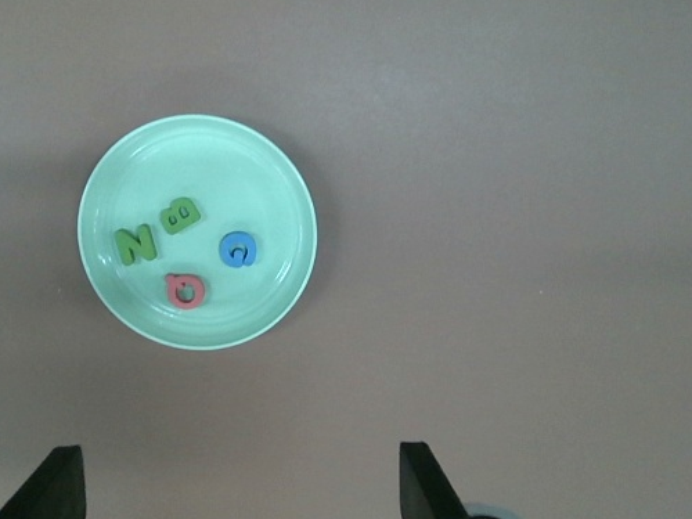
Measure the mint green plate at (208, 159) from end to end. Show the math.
Real span: about 19.7 cm
Edge pixels: (112, 147), (281, 317)
Span in the image = sqrt((281 - 112)^2 + (317 - 147)^2) = 240 px
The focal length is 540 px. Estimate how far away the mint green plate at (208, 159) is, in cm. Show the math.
Distance from the camera = focal length * real span / span in the image = 540 * 19.7 / 240 = 44.3 cm
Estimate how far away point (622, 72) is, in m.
0.435
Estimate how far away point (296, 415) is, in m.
0.509
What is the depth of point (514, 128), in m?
0.446
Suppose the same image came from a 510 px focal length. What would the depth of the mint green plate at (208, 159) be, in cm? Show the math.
Distance from the camera = focal length * real span / span in the image = 510 * 19.7 / 240 = 41.9 cm
